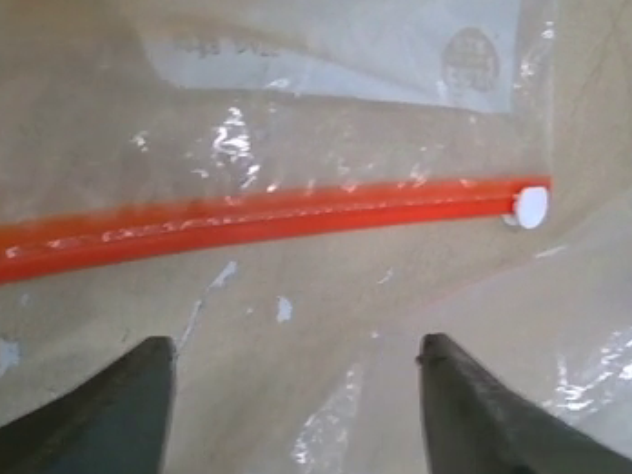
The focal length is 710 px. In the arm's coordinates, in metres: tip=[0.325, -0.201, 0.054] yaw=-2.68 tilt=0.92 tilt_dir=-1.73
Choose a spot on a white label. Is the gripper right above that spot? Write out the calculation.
White label: at (307, 6)
Going straight down, the gripper lands at: (206, 313)
Gap right in the image ≈ 0.028 m
Gap up in the image ≈ 0.078 m
Image right, in the arm's axes = (cos(yaw), sin(yaw)) = (cos(-2.68), sin(-2.68)) = (-0.895, -0.445)
Image up, in the arm's axes = (-sin(yaw), cos(yaw)) = (0.445, -0.895)
Move = gap right × image right + gap up × image up = 0.028 × (-0.895, -0.445) + 0.078 × (0.445, -0.895) = (0.010, -0.082) m
New position = tip + move = (0.325, -0.201) + (0.010, -0.082) = (0.335, -0.283) m
Distance to move = √(0.010² + (-0.082)²) = 0.083 m
Lined up (within 0.02 m)? 0.083 ≥ 0.02, so no
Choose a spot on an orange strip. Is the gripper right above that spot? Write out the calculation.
Orange strip: at (24, 251)
Going straight down, the gripper lands at: (206, 313)
Gap right in the image ≈ -0.043 m
Gap up in the image ≈ 0.020 m
Image right, in the arm's axes = (cos(yaw), sin(yaw)) = (cos(-2.68), sin(-2.68)) = (-0.895, -0.445)
Image up, in the arm's axes = (-sin(yaw), cos(yaw)) = (0.445, -0.895)
Move = gap right × image right + gap up × image up = -0.043 × (-0.895, -0.445) + 0.020 × (0.445, -0.895) = (0.047, 0.001) m
New position = tip + move = (0.325, -0.201) + (0.047, 0.001) = (0.372, -0.200) m
Distance to move = √(0.047² + 0.001²) = 0.047 m
Lined up (within 0.02 m)? 0.047 ≥ 0.02, so no
